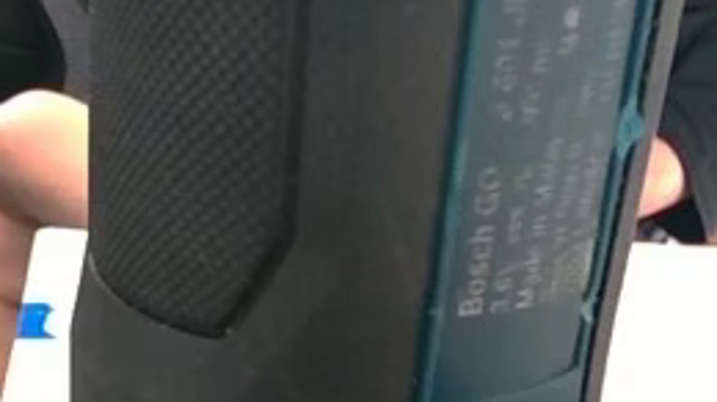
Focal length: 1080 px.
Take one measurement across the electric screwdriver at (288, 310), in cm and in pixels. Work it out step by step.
True span ≈ 3.3 cm
Opposite edges: (79, 303), (609, 322)
Span in pixels = √((609 − 79)² + (322 − 303)²) = 530 px
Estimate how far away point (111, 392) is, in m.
0.07
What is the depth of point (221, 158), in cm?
6.0
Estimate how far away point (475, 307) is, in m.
0.06
